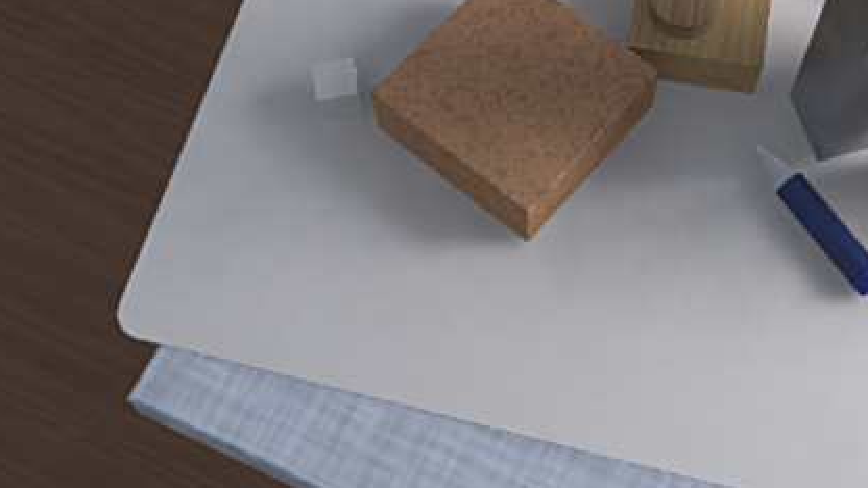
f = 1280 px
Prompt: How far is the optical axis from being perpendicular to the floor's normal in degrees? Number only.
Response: 66

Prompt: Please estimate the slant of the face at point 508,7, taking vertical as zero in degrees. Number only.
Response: 90

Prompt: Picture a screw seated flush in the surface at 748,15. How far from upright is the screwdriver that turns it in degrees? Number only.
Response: 0

